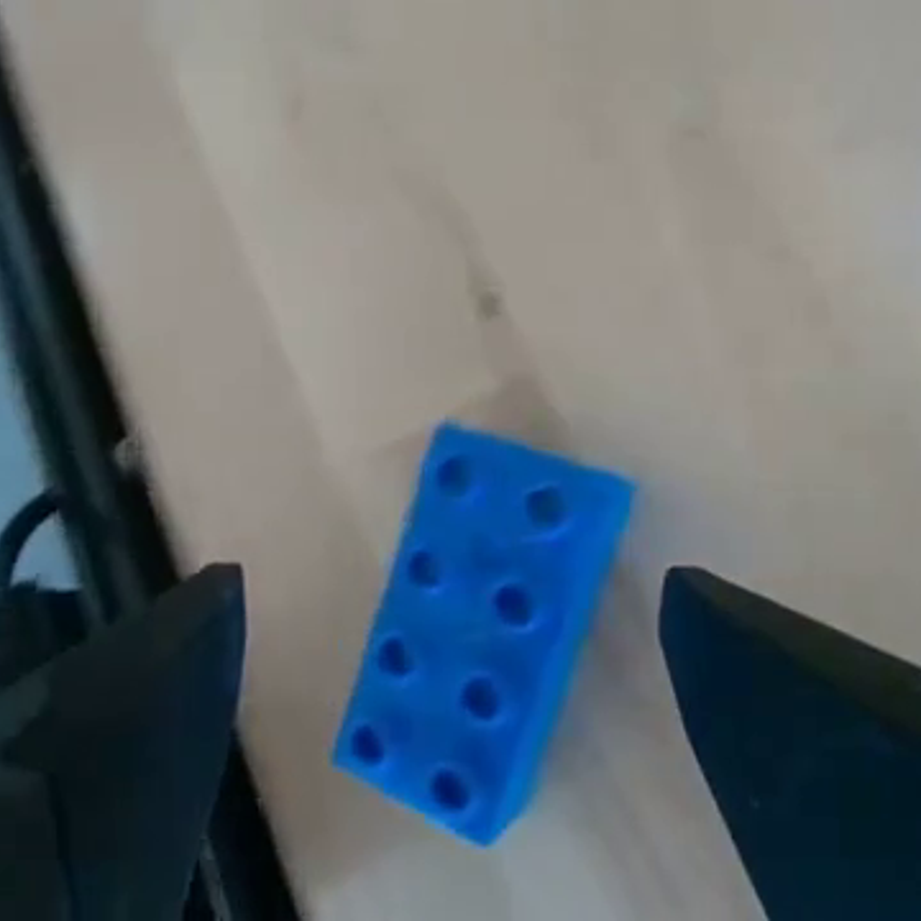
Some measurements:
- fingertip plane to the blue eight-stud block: 2 cm
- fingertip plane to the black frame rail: 12 cm
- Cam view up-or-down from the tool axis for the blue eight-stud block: Down
